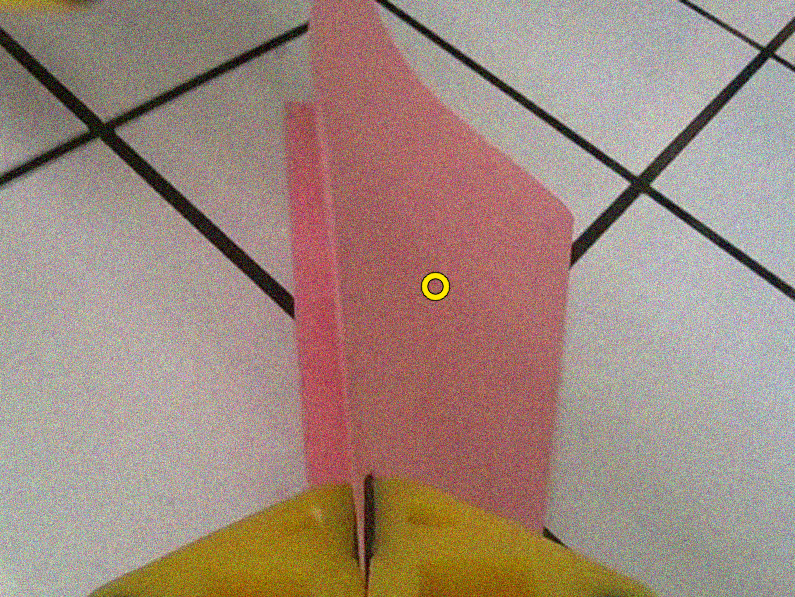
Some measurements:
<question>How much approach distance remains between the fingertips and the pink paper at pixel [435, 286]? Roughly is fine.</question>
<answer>7 centimeters more.</answer>
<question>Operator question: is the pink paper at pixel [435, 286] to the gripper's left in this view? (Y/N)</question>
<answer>N</answer>
